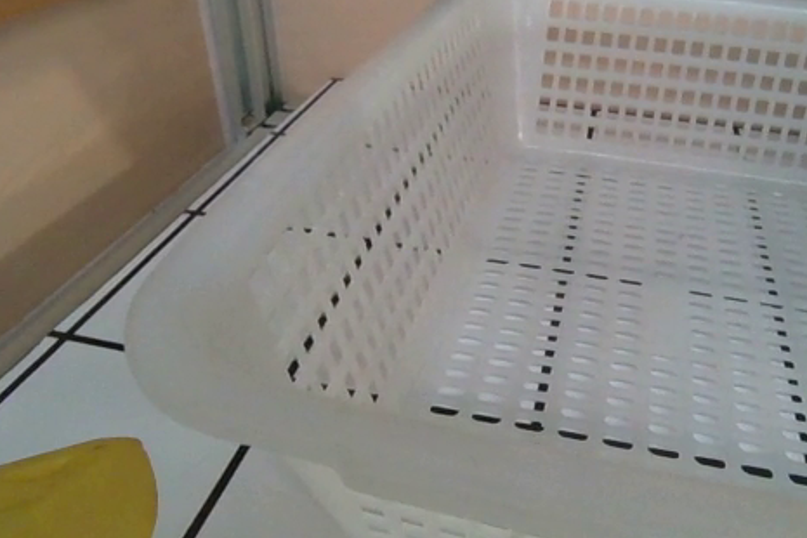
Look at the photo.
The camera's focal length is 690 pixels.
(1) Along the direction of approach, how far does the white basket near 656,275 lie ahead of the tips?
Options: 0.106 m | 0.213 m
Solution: 0.213 m
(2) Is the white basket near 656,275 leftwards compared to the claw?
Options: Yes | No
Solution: No
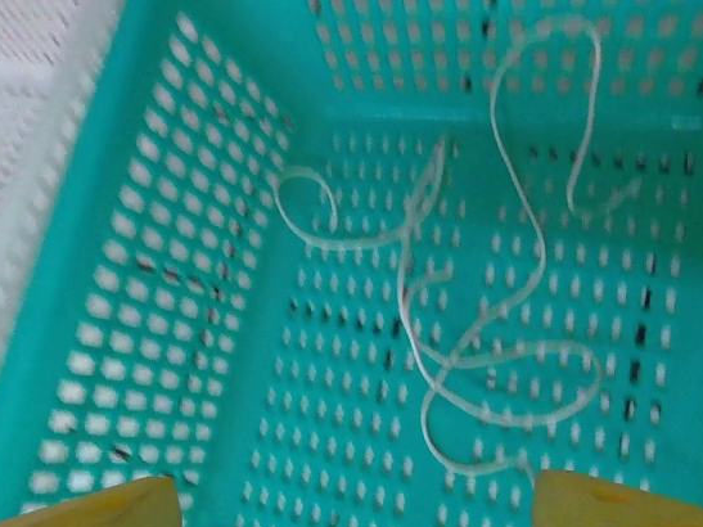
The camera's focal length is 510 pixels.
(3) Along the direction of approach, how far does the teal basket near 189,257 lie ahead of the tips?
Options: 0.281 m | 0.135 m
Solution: 0.135 m
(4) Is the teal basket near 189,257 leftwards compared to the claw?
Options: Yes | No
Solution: Yes
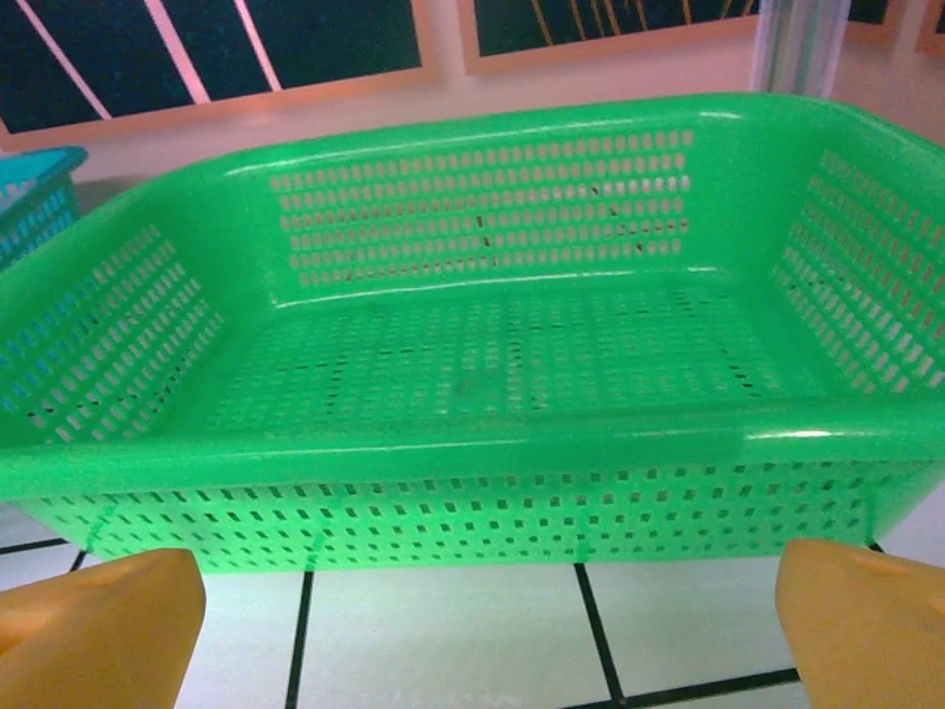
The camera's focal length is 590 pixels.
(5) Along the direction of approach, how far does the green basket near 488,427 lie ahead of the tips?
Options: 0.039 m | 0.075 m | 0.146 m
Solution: 0.039 m
